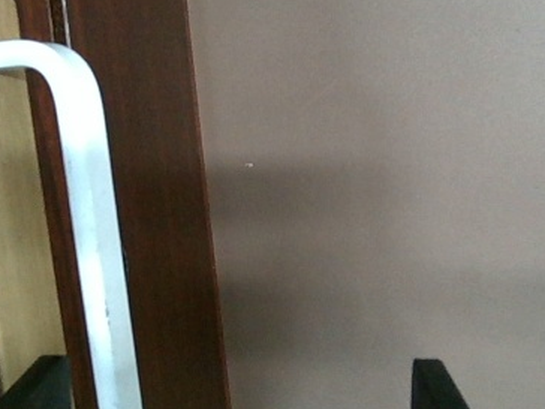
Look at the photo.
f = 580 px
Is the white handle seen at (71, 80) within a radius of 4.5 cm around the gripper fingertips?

no

